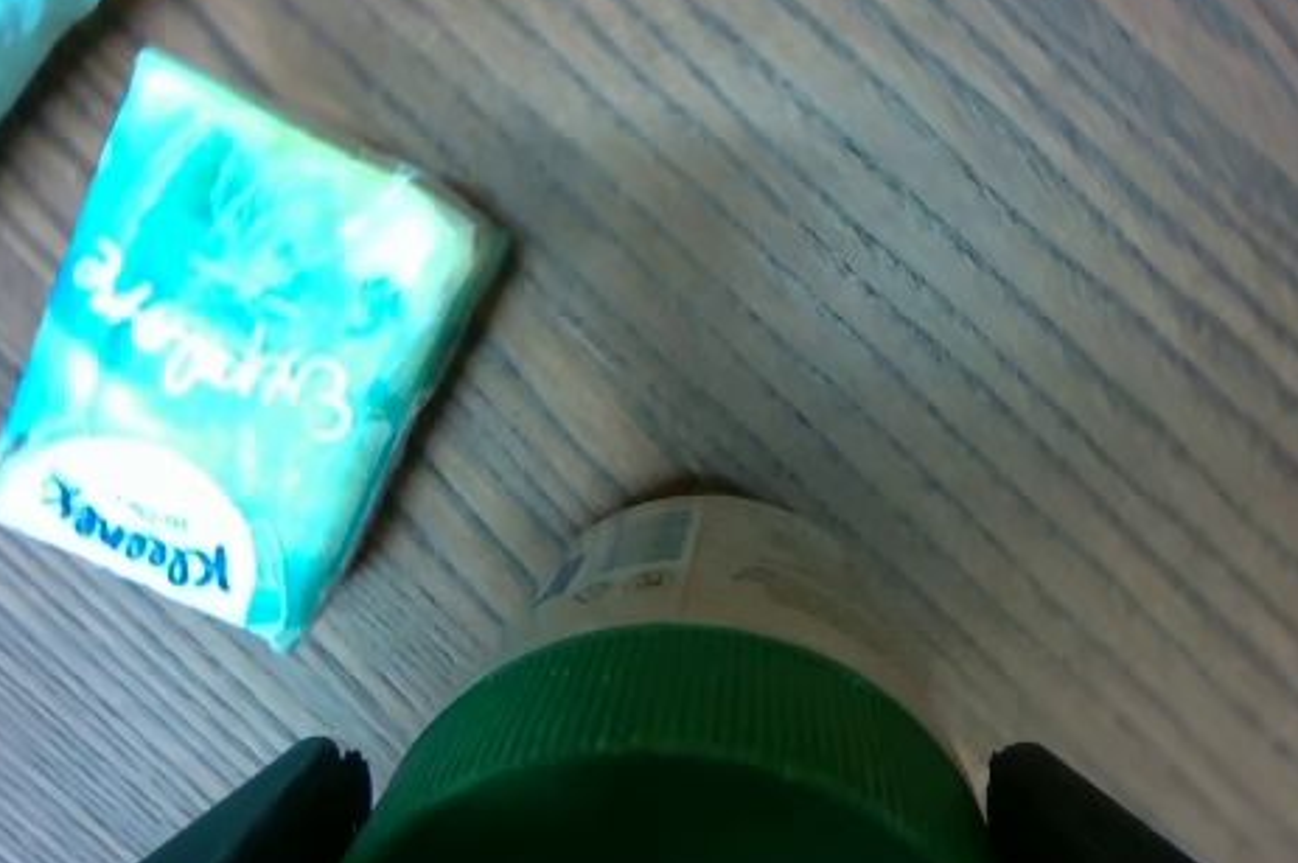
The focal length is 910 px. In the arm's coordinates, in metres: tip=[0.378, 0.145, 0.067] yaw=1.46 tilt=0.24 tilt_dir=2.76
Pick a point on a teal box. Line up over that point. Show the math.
Teal box: at (276, 267)
Going straight down, the gripper lands at: (693, 791)
Gap right in the image ≈ -0.056 m
Gap up in the image ≈ 0.053 m
Image right, in the arm's axes = (cos(yaw), sin(yaw)) = (cos(1.46), sin(1.46)) = (0.111, 0.994)
Image up, in the arm's axes = (-sin(yaw), cos(yaw)) = (-0.994, 0.111)
Move = gap right · image right + gap up · image up = -0.056 · (0.111, 0.994) + 0.053 · (-0.994, 0.111) = (-0.059, -0.050) m
New position = tip + move = (0.378, 0.145) + (-0.059, -0.050) = (0.319, 0.095) m
Distance to move = √((-0.059)² + (-0.050)²) = 0.077 m
Already lined up (within 0.02 m)? 0.077 ≥ 0.02, so no
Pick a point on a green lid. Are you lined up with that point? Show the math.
Green lid: at (677, 799)
Going straight down, the gripper lands at: (693, 791)
Gap right in the image ≈ -0.003 m
Gap up in the image ≈ 0.015 m
Image right, in the arm's axes = (cos(yaw), sin(yaw)) = (cos(1.46), sin(1.46)) = (0.111, 0.994)
Image up, in the arm's axes = (-sin(yaw), cos(yaw)) = (-0.994, 0.111)
Move = gap right · image right + gap up · image up = -0.003 · (0.111, 0.994) + 0.015 · (-0.994, 0.111) = (-0.015, -0.001) m
New position = tip + move = (0.378, 0.145) + (-0.015, -0.001) = (0.363, 0.144) m
Distance to move = √((-0.015)² + (-0.001)²) = 0.015 m
Lined up (within 0.02 m)? 0.015 < 0.02, so yes
